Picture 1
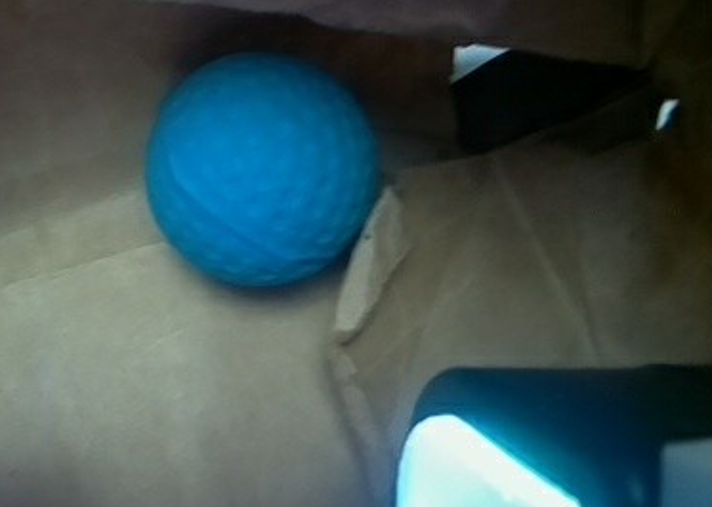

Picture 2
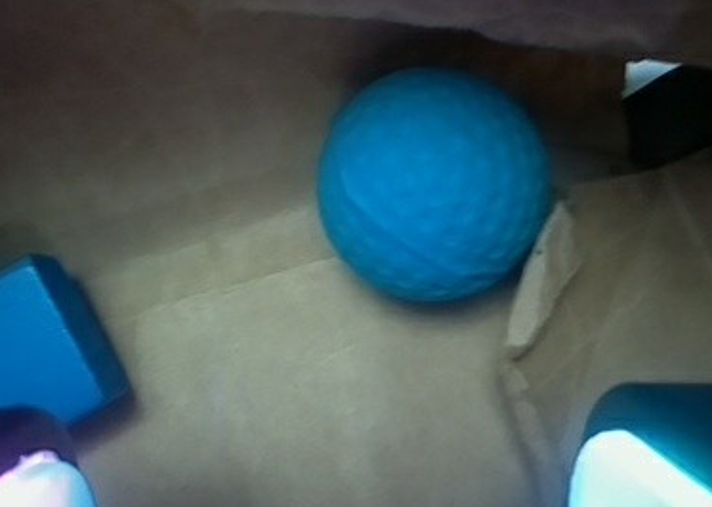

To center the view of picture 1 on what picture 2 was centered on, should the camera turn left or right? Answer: left
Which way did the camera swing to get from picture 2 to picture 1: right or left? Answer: right
